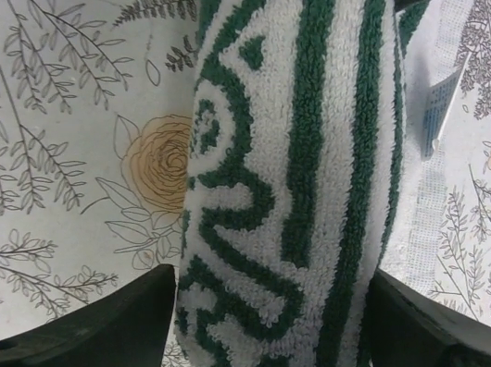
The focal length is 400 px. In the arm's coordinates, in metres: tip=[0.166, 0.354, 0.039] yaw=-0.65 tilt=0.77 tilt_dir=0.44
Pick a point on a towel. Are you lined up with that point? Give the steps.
Towel: at (295, 157)
Where the gripper would land if lowered vertically: (265, 273)
Offset right in the picture ≈ -0.007 m (measured parallel to the ground, though from here the point appears right of the landing spot)
Offset up in the picture ≈ 0.044 m
Picture right, in the arm's axes = (cos(yaw), sin(yaw)) = (cos(-0.65), sin(-0.65)) = (0.796, -0.605)
Picture up, in the arm's axes = (-sin(yaw), cos(yaw)) = (0.605, 0.796)
Move = offset right · picture right + offset up · picture up = -0.007 · (0.796, -0.605) + 0.044 · (0.605, 0.796) = (0.021, 0.039) m
Goal = tip + move = (0.166, 0.354) + (0.021, 0.039) = (0.187, 0.393) m
Distance to move = √(0.021² + 0.039²) = 0.044 m
Lined up (within 0.02 m)? 0.044 ≥ 0.02, so no
